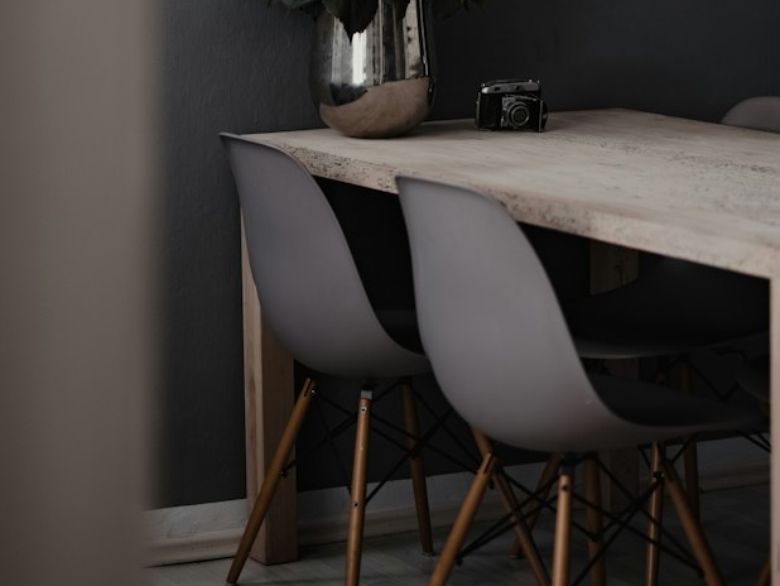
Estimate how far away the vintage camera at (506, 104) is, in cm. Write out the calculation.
Endpoints: (475, 107), (545, 107)
Physical size ≈ 14.4 cm
Apparent size = 545 - 475 = 70 px
Focal length ≈ 2030 px
Depth = focal length * physical size / apparent size = 2030 * 14.4 / 70 = 417.6 cm
